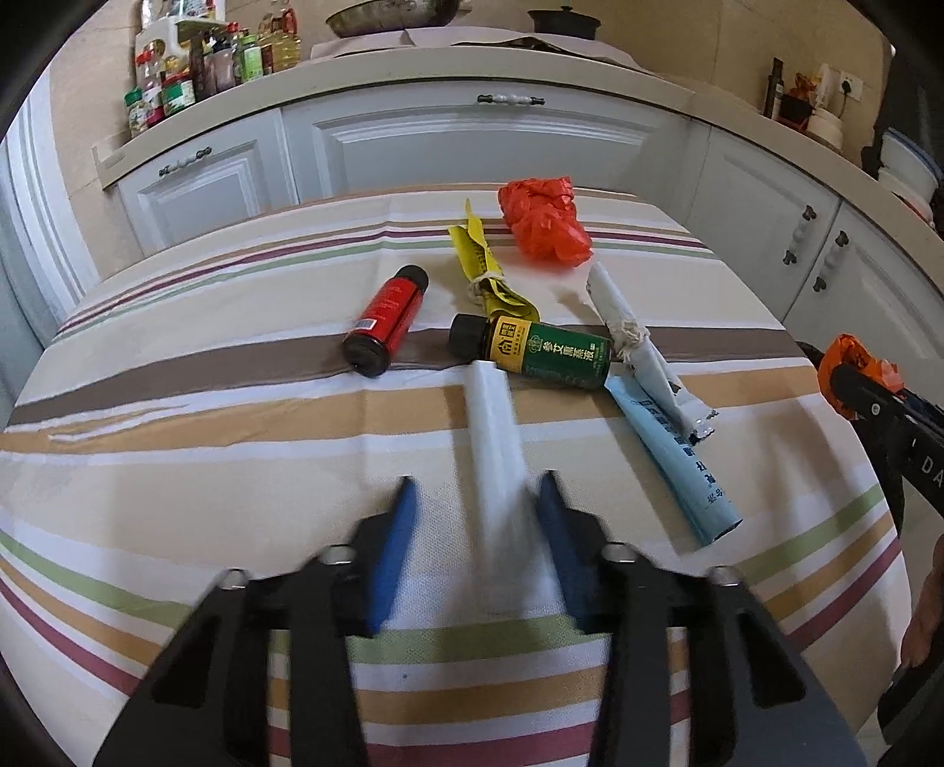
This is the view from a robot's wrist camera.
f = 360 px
At what distance from the camera does the red crumpled bag seen at (543, 222) appear?
[A] 0.204 m [B] 0.123 m
Answer:
[A] 0.204 m
Between the red bottle seen at (387, 322) and the striped tablecloth seen at (177, 425), what's the distance?
[A] 0.266 m [B] 0.124 m
Answer:
[B] 0.124 m
Grasp planning: width of the red bottle seen at (387, 322)?
[A] 0.010 m [B] 0.022 m
Answer:
[B] 0.022 m
Please tell me whether the green bottle seen at (531, 351) or the yellow wrapper seen at (487, 275) is farther from the camera.
[A] the yellow wrapper [B] the green bottle
Answer:
[A] the yellow wrapper
What is the depth value of the light blue tube seen at (679, 461)?
[A] 0.121 m [B] 0.070 m [C] 0.041 m
Answer:
[A] 0.121 m
